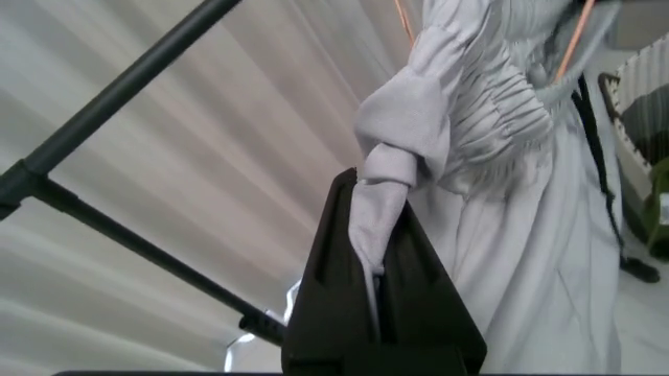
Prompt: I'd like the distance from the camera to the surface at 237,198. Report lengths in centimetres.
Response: 122.5cm

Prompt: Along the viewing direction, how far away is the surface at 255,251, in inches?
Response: 53.3in

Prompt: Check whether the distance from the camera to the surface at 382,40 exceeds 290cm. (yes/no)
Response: no

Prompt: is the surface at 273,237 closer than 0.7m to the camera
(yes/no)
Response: no

